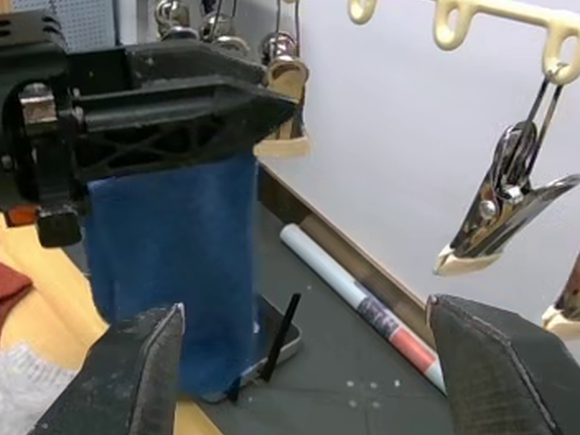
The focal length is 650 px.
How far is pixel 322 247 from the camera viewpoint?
4.744 ft

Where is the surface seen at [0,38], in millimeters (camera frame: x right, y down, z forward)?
(-86, -53, 187)

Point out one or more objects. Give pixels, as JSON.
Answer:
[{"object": "blue sock", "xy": [178, 256]}]

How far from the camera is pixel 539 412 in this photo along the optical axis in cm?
6.9

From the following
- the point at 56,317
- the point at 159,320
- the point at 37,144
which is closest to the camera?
the point at 159,320

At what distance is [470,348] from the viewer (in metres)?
0.089

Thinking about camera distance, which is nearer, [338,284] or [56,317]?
[56,317]

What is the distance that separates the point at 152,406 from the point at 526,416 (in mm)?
43

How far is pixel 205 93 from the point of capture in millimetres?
198

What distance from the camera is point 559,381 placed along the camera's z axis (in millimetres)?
73

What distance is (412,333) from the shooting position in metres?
1.273

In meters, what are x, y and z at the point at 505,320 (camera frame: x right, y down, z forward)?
(0.029, 0.014, 0.089)

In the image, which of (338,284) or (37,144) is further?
(338,284)

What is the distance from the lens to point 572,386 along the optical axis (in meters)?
0.072

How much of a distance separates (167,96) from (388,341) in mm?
1166

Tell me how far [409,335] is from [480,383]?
1.218 m

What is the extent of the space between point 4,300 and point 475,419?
1.355 ft

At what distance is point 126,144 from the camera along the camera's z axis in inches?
7.60
